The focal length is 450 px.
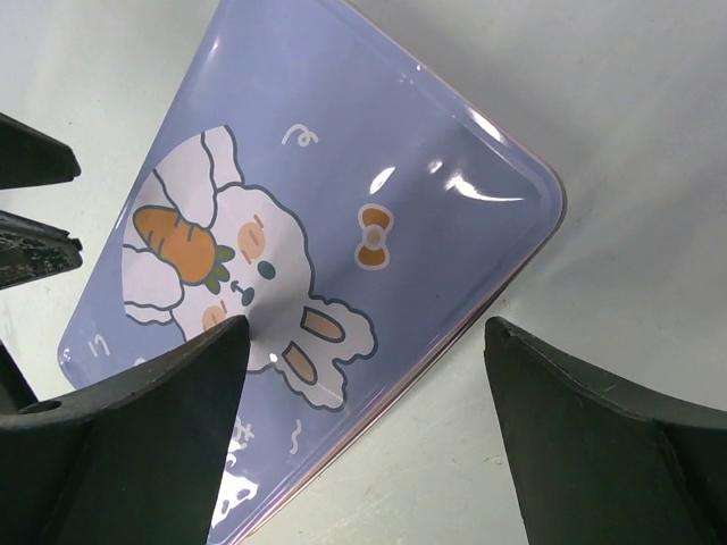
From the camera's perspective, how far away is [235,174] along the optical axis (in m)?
0.149

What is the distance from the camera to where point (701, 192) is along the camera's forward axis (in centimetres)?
13.2

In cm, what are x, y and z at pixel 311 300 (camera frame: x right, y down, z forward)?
(-1.8, 0.8, 14.2)

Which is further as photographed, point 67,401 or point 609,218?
point 609,218

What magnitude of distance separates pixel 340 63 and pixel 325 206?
0.041m

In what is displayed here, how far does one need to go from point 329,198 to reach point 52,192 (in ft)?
0.833

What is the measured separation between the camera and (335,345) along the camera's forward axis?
0.140 m

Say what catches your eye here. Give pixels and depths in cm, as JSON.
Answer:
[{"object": "lid", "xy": [341, 148], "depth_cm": 13.2}]

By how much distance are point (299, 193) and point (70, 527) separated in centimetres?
10.1

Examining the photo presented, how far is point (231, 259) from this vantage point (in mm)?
156

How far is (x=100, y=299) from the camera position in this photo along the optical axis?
18.6cm

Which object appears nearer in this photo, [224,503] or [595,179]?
[595,179]

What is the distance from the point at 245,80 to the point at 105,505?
0.122 m

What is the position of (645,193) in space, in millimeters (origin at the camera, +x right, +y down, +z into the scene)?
(87, -26, 139)

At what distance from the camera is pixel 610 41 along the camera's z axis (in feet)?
0.450

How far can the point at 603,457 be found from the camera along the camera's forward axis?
7.3 cm

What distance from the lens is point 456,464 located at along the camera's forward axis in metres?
0.184

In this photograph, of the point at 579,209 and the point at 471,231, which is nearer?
the point at 471,231
